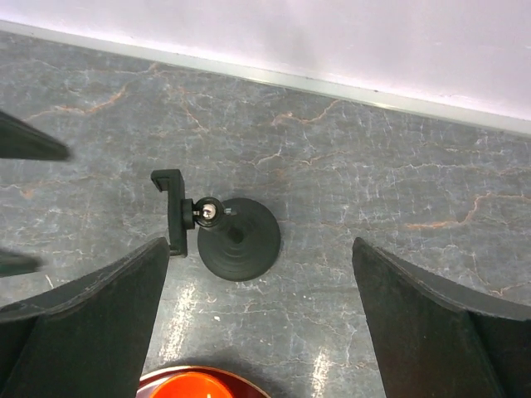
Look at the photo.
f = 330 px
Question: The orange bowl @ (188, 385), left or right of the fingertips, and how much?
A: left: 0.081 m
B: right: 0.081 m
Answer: A

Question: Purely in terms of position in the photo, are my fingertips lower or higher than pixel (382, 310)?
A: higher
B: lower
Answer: A

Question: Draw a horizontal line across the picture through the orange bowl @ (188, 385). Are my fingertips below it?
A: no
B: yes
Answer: A

